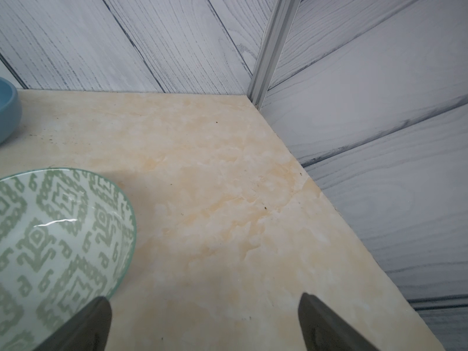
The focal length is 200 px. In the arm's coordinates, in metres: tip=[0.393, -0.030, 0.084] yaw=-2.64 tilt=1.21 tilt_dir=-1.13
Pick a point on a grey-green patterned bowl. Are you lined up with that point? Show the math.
Grey-green patterned bowl: pixel (32, 242)
Going straight down, the gripper lands at: (192, 324)
Offset right in the image ≈ -0.127 m
Offset up in the image ≈ 0.043 m
Image right, in the arm's axes = (cos(yaw), sin(yaw)) = (cos(-2.64), sin(-2.64)) = (-0.877, -0.481)
Image up, in the arm's axes = (-sin(yaw), cos(yaw)) = (0.481, -0.877)
Move = offset right × image right + offset up × image up = -0.127 × (-0.877, -0.481) + 0.043 × (0.481, -0.877) = (0.132, 0.023) m
Target = tip + move = (0.393, -0.030) + (0.132, 0.023) = (0.525, -0.007) m
Distance to move = √(0.132² + 0.023²) = 0.134 m
Lined up (within 0.02 m)? 0.134 ≥ 0.02, so no
